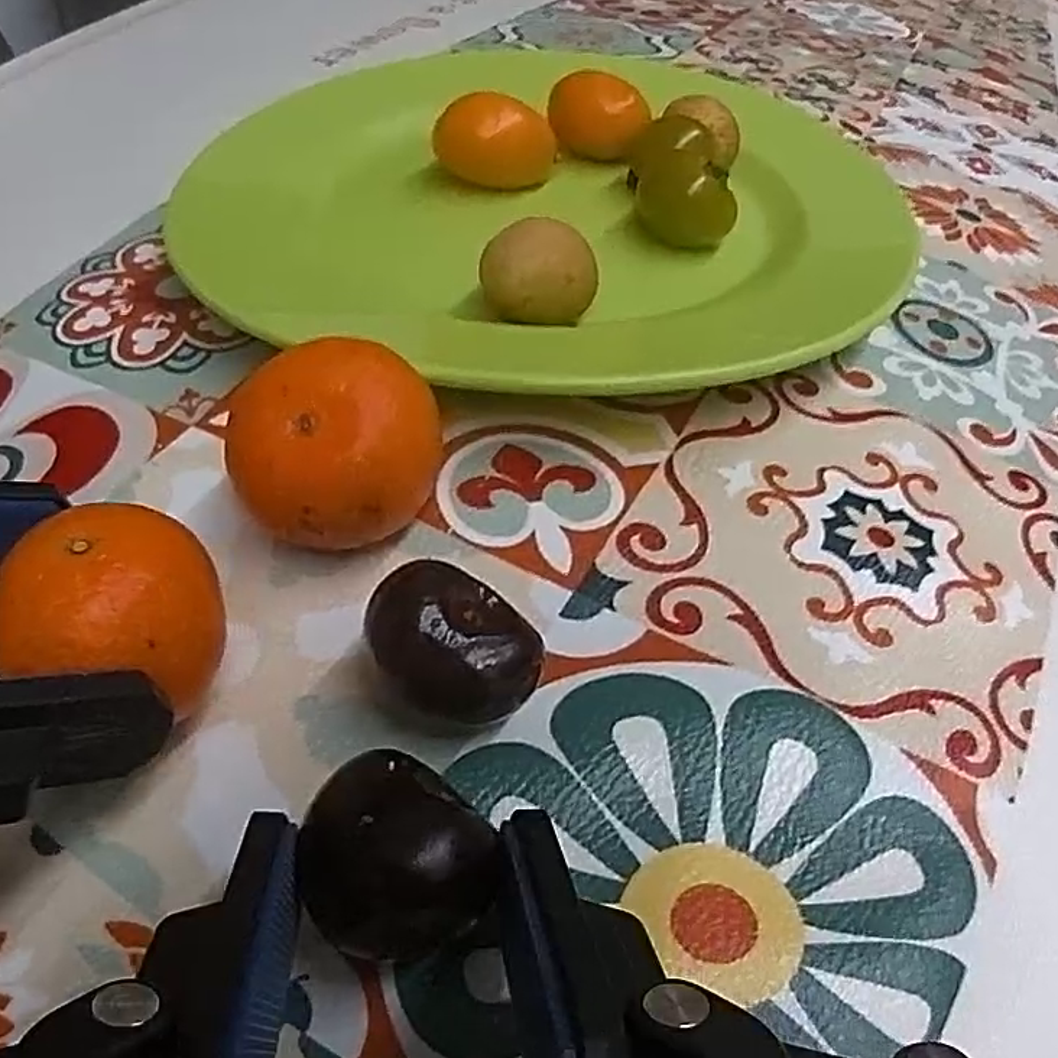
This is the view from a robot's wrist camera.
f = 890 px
Q: A laser rangefinder at the camera fires one pulse that strikes both the dark fruit at pixel [396, 869] and the orange fruit at pixel [331, 432]. Does the reflection off the dark fruit at pixel [396, 869] come back later?
A: no
Q: Which fits the blank to make this false, farther from or closer to: 'the orange fruit at pixel [331, 432] is ___ the camera than the dark fruit at pixel [396, 869]'?
A: closer to
Q: If y increases upward from the bottom of the image, is the y of the dark fruit at pixel [396, 869] minus the y of the orange fruit at pixel [331, 432] positive or negative?
A: negative
